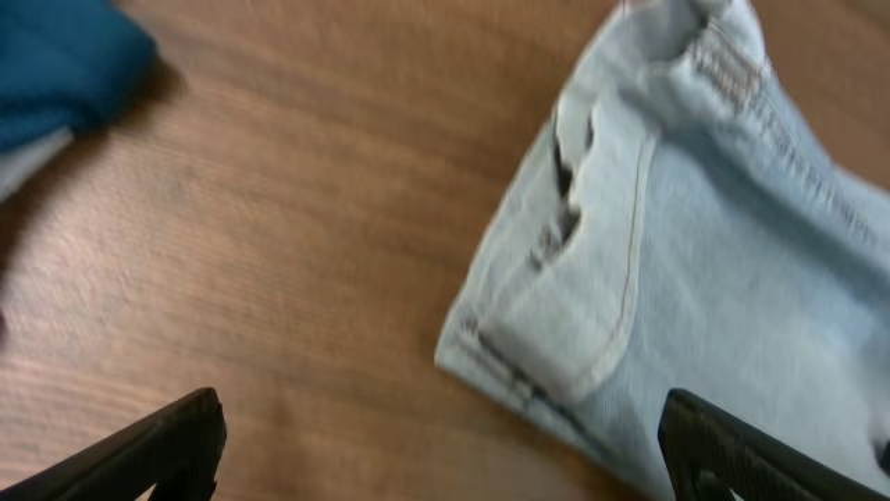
Are you pointing at the jeans at x=682, y=265 closely enough that the miss is under 5 centimetres? Answer in JSON.

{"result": false}

Suppose you drive the end effector forward by 5 centimetres. Would you still come up short of the jeans at x=682, y=265? Answer in JSON.

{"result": true}

